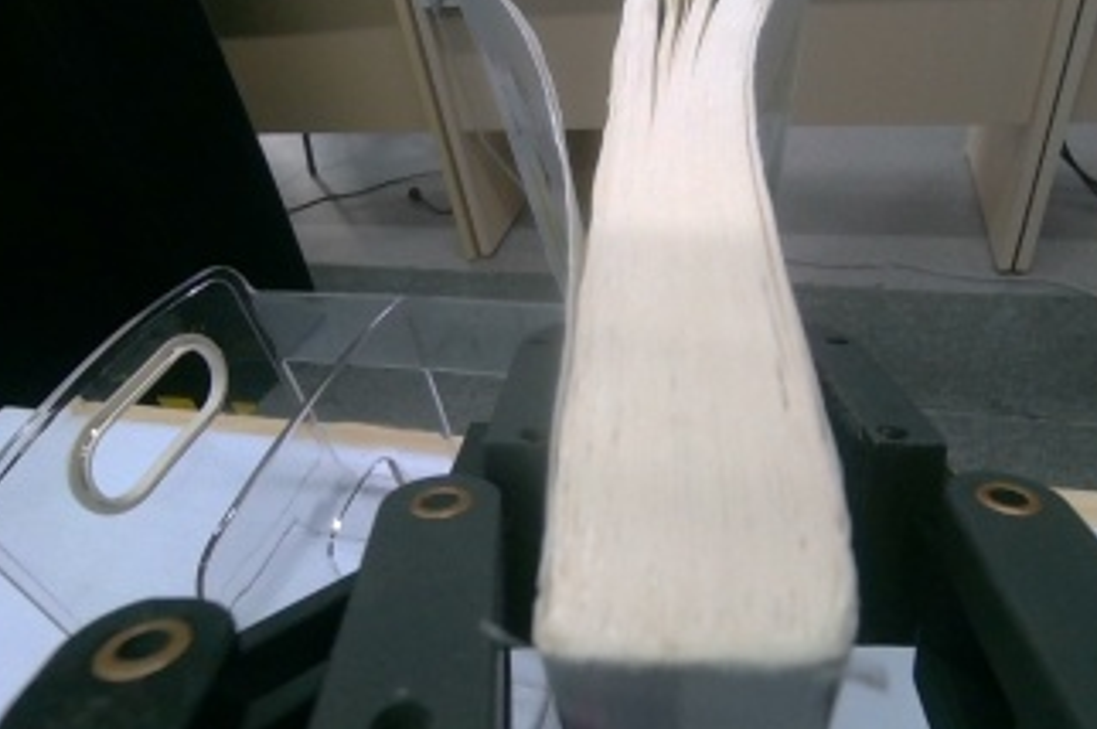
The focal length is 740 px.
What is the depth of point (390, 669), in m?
0.05
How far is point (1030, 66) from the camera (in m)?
1.28
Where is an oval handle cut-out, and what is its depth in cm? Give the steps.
Position in the image: (189, 342)
Edge pixels: (80, 502), (215, 344)
Size in the image = √((215 − 80)² + (502 − 344)²) = 208 px
Actual size ≈ 7.8 cm
Distance = focal length × actual size ÷ size in the image = 740 × 7.8 ÷ 208 = 27.8 cm
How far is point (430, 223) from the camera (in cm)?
197.3
